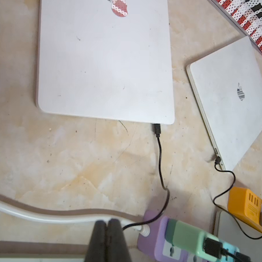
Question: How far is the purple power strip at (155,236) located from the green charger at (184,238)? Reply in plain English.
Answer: The distance from the purple power strip at (155,236) to the green charger at (184,238) is 0.035 metres.

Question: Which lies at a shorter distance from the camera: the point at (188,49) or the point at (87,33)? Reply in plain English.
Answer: Of the point at (188,49) and the point at (87,33), nearest the camera position is the point at (87,33).

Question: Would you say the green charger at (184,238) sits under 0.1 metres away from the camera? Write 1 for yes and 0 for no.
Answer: 0

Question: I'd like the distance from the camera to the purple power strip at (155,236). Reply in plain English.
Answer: From the look of it, the purple power strip at (155,236) is 0.254 metres from the camera.

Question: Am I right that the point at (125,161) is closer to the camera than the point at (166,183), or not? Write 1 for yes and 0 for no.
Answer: 1

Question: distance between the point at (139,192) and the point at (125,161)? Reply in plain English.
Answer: The straight-line distance between the point at (139,192) and the point at (125,161) is 0.046 metres.

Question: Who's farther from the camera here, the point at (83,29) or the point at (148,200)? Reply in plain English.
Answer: Given the point at (83,29) and the point at (148,200), the farther one from the lens is the point at (148,200).

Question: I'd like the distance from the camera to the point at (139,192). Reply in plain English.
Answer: The camera's distance to the point at (139,192) comes out to 0.279 metres.

